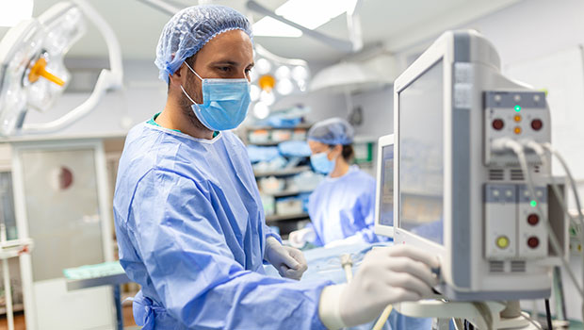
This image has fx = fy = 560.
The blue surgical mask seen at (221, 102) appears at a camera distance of 1.16 m.
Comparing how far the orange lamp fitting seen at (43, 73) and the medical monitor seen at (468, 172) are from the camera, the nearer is the medical monitor.
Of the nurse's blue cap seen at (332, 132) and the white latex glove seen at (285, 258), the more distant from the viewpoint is the nurse's blue cap.
